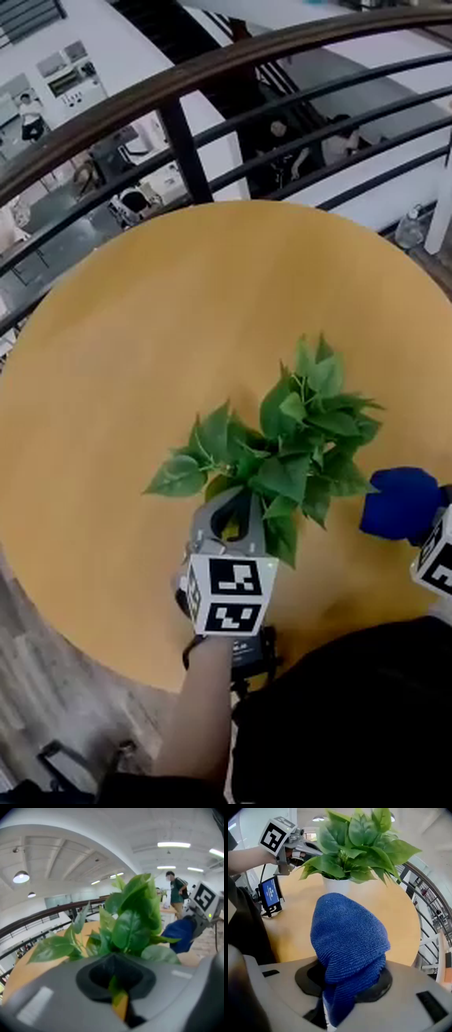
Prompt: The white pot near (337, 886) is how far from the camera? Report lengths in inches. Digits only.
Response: 7.6

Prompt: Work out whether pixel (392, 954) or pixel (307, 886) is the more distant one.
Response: pixel (307, 886)

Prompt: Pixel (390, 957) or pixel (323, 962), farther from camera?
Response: pixel (390, 957)

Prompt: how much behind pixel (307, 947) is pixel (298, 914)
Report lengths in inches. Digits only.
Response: 1.8

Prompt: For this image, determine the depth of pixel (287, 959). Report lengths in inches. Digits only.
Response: 6.3

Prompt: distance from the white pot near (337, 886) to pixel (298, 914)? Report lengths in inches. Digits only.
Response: 6.7

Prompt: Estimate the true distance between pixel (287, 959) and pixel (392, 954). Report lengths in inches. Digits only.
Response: 13.8

